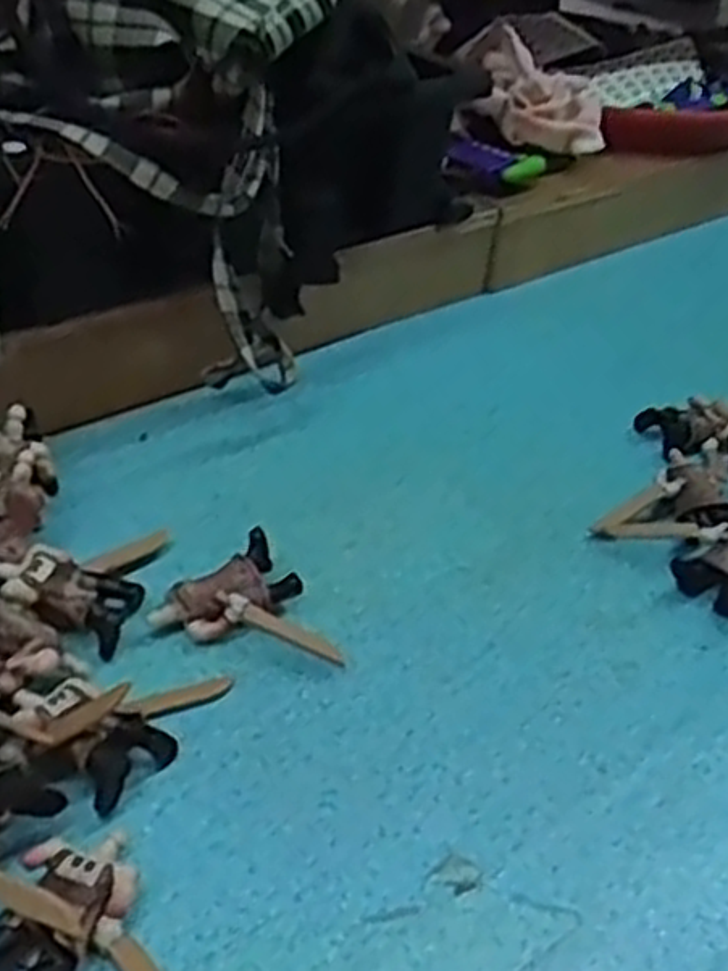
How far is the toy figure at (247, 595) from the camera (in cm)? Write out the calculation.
Edges: (248, 532), (344, 665)
Actual size ~ 6.9 cm
Size in the image = sqrt((344 - 248)**2 + (665 - 532)**2) = 164 px
Focal length ~ 1130 px
Distance = focal length * actual size / size in the image = 1130 * 6.9 / 164 = 47.5 cm
